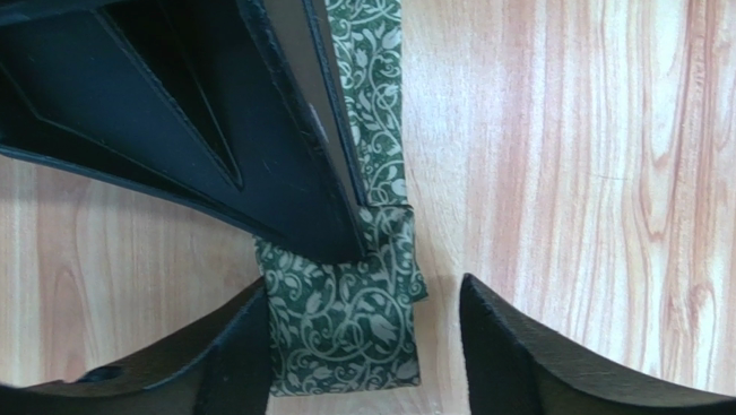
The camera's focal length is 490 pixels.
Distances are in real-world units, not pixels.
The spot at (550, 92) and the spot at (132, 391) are 143 millimeters apart.
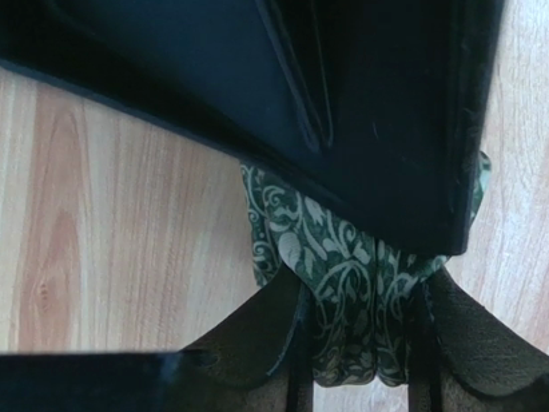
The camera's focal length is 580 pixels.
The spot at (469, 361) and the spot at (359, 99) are 41 millimeters apart.
